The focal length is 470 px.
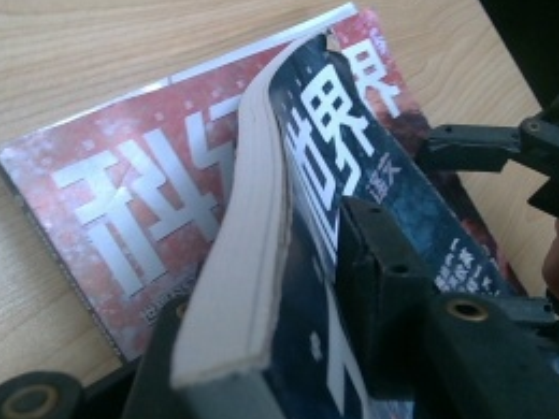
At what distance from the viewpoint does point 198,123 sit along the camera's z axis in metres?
0.160

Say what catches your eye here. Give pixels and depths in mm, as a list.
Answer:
- red magazine (125, 220): 135 mm

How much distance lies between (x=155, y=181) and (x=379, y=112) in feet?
0.397

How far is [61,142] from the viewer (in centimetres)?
12.9

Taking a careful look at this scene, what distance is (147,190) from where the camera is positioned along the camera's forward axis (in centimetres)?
14.1

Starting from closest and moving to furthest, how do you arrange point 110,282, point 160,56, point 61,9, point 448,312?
point 448,312 → point 110,282 → point 61,9 → point 160,56

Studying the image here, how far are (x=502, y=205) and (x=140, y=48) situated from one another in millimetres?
250

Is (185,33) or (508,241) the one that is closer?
(185,33)

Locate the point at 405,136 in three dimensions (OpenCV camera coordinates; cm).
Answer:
(6.0, -3.5, 22.9)

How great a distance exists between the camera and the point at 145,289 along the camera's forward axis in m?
0.132

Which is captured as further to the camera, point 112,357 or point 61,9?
point 61,9

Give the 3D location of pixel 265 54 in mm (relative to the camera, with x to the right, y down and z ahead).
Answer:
(-6, -63, 191)

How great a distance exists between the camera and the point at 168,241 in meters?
0.140

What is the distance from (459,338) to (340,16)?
192 millimetres

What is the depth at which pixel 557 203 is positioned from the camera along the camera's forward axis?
230mm

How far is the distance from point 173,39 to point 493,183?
229mm

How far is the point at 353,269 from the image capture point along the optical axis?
9.1 cm

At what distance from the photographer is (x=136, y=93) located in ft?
0.506
